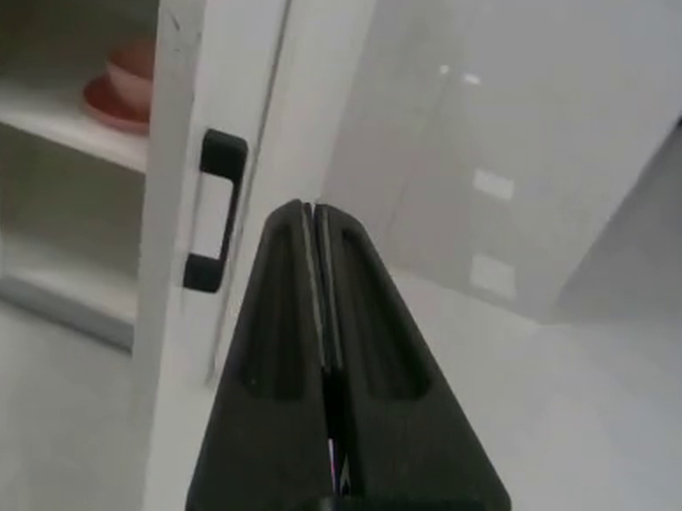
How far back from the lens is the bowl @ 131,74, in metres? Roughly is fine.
0.76m
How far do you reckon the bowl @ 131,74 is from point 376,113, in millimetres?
561mm
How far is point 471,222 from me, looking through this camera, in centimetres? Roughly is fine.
127cm
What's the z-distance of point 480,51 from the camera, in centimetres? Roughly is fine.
108cm
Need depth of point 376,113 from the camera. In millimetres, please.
1185mm
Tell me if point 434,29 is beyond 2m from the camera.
No
